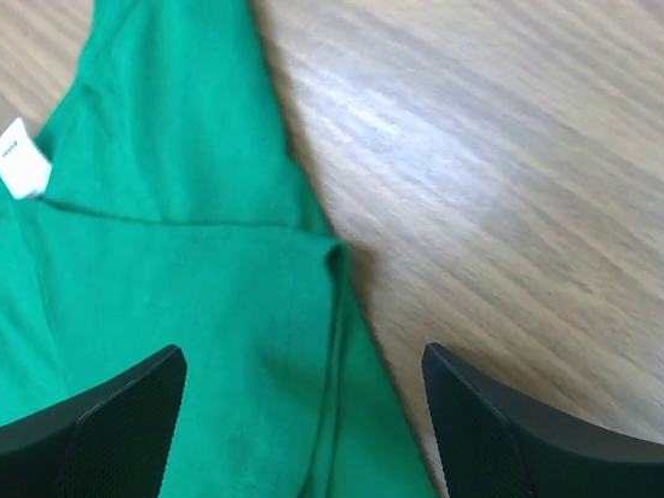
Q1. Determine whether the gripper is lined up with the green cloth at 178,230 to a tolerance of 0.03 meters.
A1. No.

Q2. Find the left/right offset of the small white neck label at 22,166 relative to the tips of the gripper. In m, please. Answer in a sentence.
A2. My estimate is 0.133 meters to the left.

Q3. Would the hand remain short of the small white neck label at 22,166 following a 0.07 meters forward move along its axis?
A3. Yes.

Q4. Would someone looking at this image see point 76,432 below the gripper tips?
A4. Yes.

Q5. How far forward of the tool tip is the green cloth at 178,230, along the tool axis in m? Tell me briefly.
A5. Something like 0.058 meters.

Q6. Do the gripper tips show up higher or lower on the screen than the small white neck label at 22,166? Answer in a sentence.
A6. In the photo, the gripper tips appear lower than the small white neck label at 22,166.

